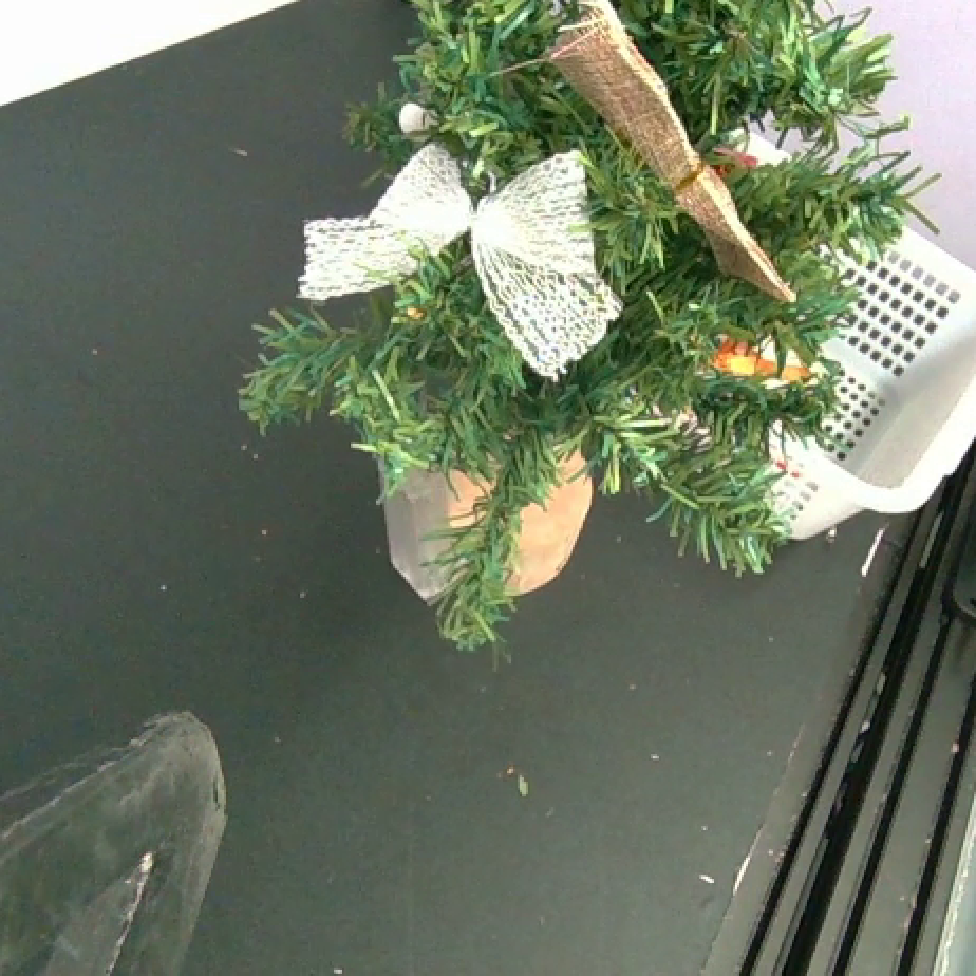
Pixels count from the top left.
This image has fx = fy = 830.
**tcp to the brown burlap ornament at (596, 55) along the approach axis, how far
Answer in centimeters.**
15.2 centimeters

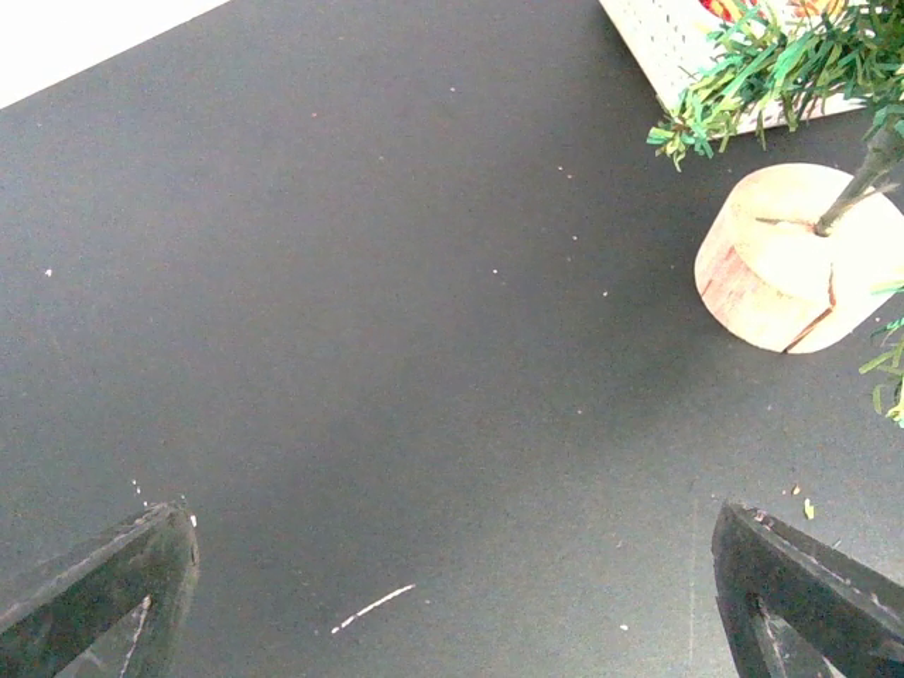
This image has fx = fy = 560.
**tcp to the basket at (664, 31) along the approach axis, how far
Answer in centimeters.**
39.4 centimeters

